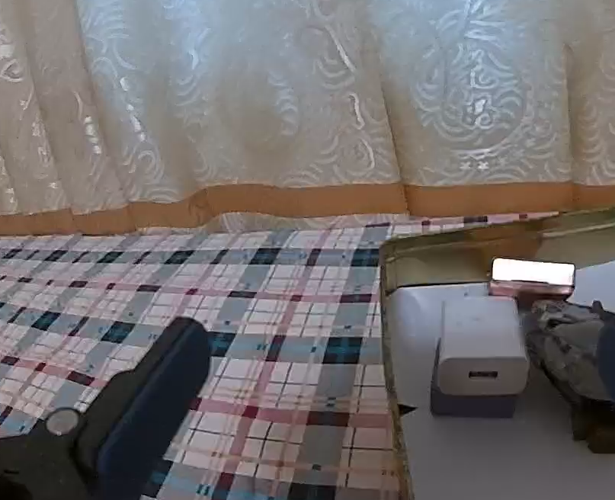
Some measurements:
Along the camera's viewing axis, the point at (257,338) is 29.4 cm out.
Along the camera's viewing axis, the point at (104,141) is 43.0 cm out.
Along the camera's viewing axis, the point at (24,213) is 51.2 cm out.
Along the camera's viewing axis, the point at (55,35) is 37.3 cm out.
